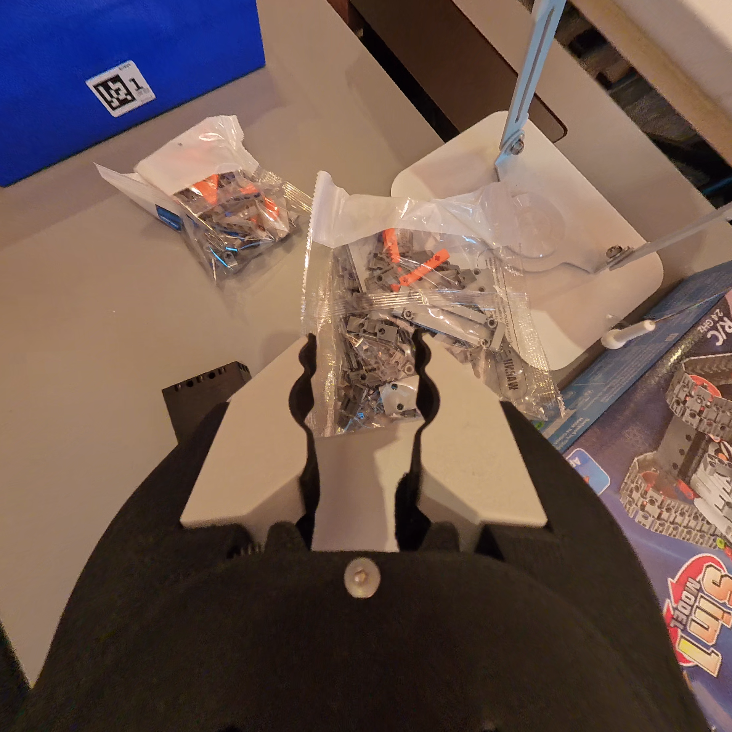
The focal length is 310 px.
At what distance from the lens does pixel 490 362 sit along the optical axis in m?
0.245

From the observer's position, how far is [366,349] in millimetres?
236

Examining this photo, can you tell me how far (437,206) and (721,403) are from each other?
0.746ft

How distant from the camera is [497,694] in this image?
0.127ft

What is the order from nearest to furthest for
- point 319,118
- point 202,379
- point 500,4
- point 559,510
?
point 559,510 < point 202,379 < point 319,118 < point 500,4

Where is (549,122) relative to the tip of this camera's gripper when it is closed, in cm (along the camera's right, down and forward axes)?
(18.4, -22.9, 15.5)

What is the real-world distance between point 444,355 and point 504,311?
168mm

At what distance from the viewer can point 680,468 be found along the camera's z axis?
190mm

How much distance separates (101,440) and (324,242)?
0.230m

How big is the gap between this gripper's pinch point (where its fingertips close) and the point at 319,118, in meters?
0.271

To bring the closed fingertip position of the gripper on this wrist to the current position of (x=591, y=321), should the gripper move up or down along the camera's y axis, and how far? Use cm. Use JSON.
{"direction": "up", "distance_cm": 2.3}

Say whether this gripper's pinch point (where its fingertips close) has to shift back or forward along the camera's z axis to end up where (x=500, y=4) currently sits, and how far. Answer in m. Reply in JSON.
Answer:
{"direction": "forward", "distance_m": 0.179}

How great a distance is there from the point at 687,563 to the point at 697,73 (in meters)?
0.243

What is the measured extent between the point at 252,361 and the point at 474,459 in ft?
0.710

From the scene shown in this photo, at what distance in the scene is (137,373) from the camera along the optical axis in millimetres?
247

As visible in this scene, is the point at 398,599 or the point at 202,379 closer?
the point at 398,599

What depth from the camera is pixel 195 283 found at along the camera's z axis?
0.861ft

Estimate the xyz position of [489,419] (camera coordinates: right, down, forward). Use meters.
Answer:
(0.035, 0.015, 0.086)

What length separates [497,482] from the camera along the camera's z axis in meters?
0.069

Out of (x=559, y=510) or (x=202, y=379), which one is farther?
(x=202, y=379)

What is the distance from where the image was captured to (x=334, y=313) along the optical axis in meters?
0.246

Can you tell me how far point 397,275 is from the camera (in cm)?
23.7

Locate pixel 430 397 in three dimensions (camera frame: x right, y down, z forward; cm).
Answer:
(2.1, 1.0, 10.0)

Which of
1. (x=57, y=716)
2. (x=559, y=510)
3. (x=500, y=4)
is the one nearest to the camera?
(x=57, y=716)

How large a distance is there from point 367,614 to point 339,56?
44.0 cm

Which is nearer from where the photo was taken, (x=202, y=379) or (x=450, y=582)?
(x=450, y=582)

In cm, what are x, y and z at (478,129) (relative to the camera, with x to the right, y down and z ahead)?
(10.9, -22.9, 29.8)
